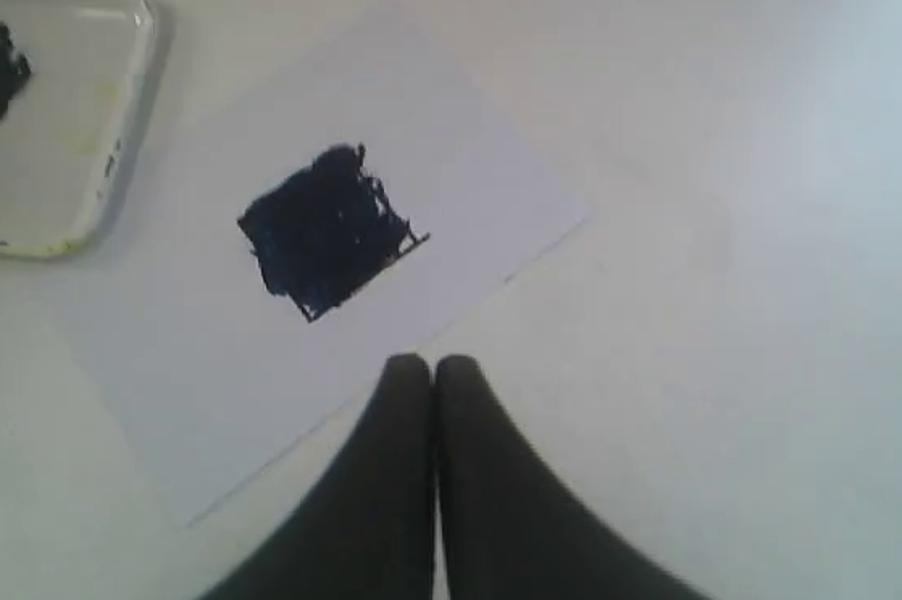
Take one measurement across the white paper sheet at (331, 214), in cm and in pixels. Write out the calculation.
Real span ≈ 28.8 cm
Opposite edges: (100, 392), (482, 99)
Apparent span = √((482 - 100)² + (392 - 99)²) = 481 px
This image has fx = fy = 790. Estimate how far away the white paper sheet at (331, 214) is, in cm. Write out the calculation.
Distance = focal length · real span / apparent span = 790 · 28.8 / 481 = 47.3 cm
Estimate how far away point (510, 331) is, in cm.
44.6
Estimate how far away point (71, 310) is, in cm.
45.7
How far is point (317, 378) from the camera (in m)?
0.44
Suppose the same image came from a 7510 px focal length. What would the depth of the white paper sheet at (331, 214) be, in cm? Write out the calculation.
Distance = focal length · real span / apparent span = 7510 · 28.8 / 481 = 449.7 cm
